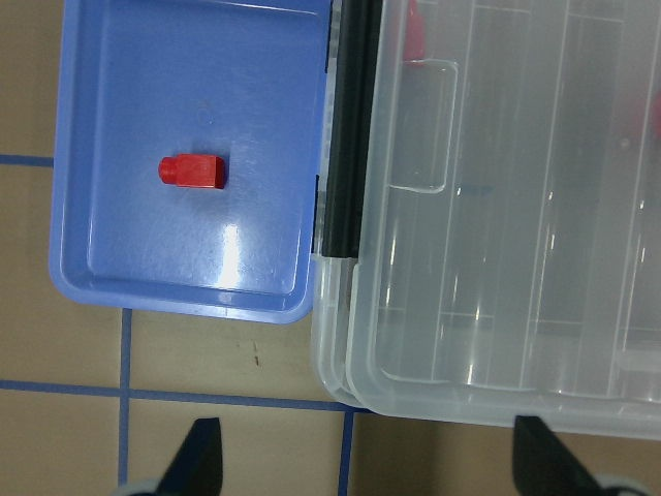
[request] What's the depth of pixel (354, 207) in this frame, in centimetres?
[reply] 32.0 centimetres.
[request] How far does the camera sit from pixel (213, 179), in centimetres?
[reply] 46.0 centimetres.
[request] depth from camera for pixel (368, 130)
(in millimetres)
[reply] 318 millimetres.
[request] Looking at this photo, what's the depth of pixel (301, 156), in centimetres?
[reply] 48.7 centimetres.
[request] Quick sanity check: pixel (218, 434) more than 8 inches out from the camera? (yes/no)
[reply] No.
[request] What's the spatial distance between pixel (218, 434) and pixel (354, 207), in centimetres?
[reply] 20.3 centimetres.
